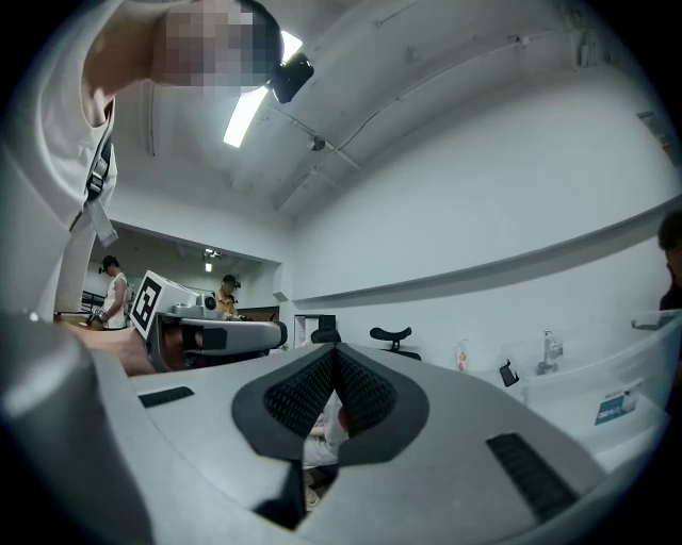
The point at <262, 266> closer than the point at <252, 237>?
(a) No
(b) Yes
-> (a)
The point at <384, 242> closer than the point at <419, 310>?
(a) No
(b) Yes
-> (a)
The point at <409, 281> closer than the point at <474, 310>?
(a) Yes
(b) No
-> (b)
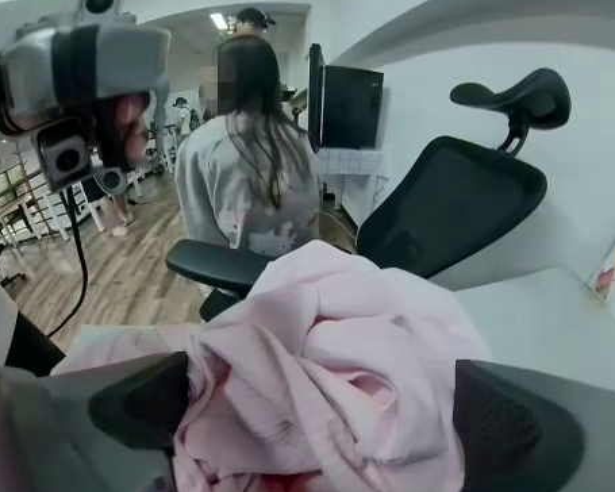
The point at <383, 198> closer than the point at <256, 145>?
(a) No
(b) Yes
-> (a)
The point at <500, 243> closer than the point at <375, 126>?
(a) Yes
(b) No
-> (a)
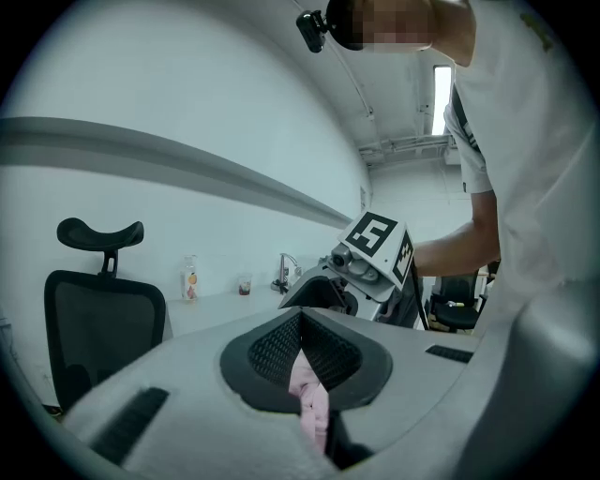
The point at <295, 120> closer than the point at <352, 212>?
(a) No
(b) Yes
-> (b)
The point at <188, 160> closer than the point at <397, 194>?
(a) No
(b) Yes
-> (b)
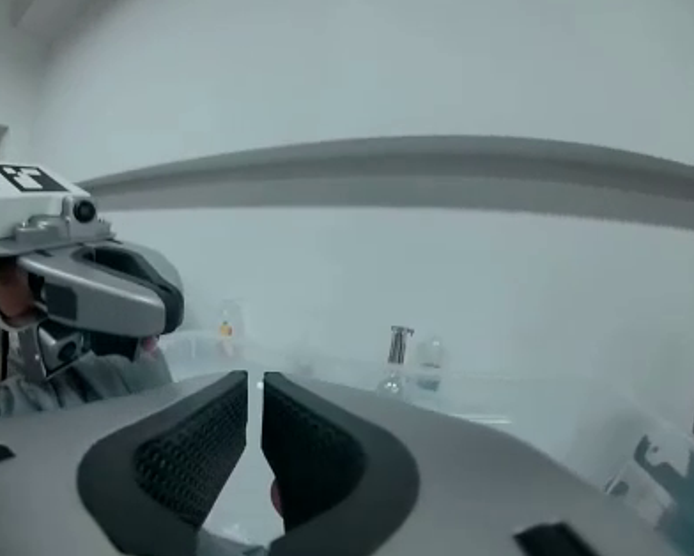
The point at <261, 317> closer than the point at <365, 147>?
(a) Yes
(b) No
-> (b)
